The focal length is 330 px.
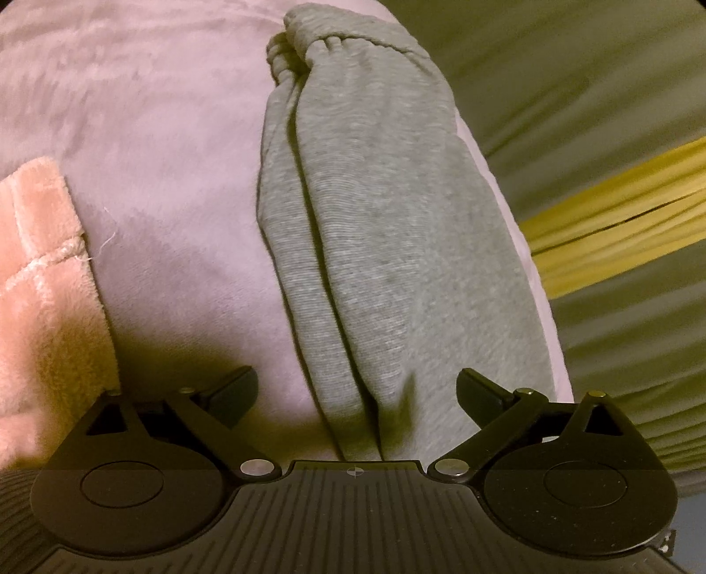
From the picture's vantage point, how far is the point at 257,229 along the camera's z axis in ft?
0.728

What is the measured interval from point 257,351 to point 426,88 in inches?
12.10

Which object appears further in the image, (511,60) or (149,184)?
(511,60)

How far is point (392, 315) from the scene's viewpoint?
0.212 m

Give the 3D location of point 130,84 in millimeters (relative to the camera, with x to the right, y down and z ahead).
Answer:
(-170, -161, 175)

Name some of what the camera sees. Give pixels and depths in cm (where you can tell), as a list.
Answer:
- mauve blanket (168, 155): 18.9 cm
- grey pants (375, 230): 22.4 cm
- pink fleece cloth (40, 300)

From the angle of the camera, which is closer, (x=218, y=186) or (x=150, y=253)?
(x=150, y=253)

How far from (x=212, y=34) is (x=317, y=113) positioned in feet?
0.526

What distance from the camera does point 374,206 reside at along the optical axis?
22.8 centimetres

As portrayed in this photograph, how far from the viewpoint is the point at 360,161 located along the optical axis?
0.756ft

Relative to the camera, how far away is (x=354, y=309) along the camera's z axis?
198 mm

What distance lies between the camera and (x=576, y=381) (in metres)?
1.116

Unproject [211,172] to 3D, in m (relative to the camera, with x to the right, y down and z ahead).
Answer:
(-0.098, -0.084, 0.208)

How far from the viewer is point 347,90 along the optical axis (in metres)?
0.235

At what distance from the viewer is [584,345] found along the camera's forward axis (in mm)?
1050

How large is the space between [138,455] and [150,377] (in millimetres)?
120

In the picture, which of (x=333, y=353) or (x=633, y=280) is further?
(x=633, y=280)

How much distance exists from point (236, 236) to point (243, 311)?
0.167ft
